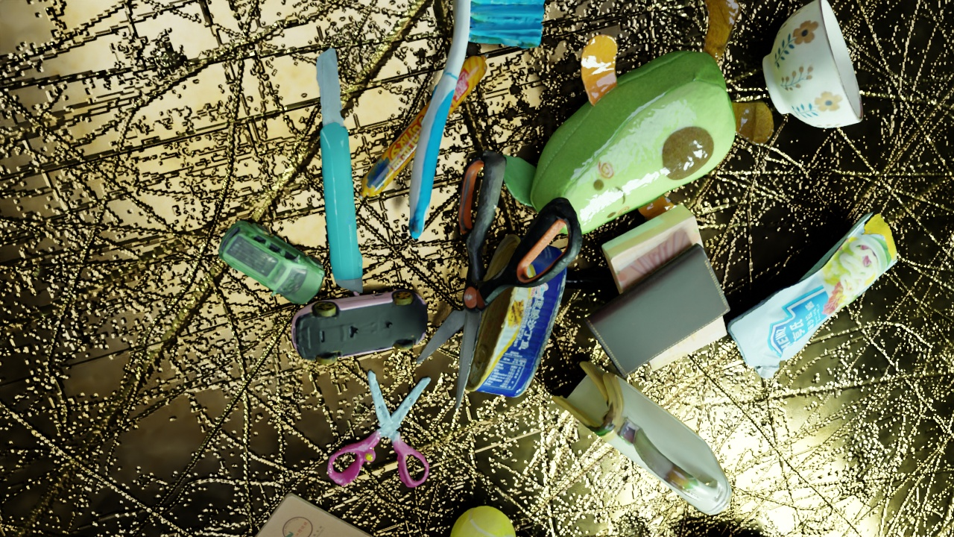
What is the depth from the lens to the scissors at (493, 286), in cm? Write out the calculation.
Edge pixels: (547, 204), (423, 361)
Real size across the view ~ 16.9 cm
Size in the image = sqrt((547 - 423)**2 + (361 - 204)**2) = 200 px
Focal length ~ 680 px
Depth = focal length * real size / size in the image = 680 * 16.9 / 200 = 57.5 cm
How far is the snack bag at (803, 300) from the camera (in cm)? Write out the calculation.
Edge pixels: (741, 356), (892, 235)
Real size across the view ~ 19.9 cm
Size in the image = sqrt((892 - 741)**2 + (356 - 235)**2) = 193 px
Depth = focal length * real size / size in the image = 680 * 19.9 / 193 = 70.1 cm
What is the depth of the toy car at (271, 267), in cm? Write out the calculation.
Edge pixels: (224, 234), (319, 289)
Real size across the view ~ 9.3 cm
Size in the image = sqrt((319 - 224)**2 + (289 - 234)**2) = 110 px
Depth = focal length * real size / size in the image = 680 * 9.3 / 110 = 57.5 cm
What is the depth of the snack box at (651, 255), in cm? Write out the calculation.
Edge pixels: (640, 208), (699, 349)
Real size across the view ~ 14.5 cm
Size in the image = sqrt((699 - 640)**2 + (349 - 208)**2) = 153 px
Depth = focal length * real size / size in the image = 680 * 14.5 / 153 = 64.4 cm
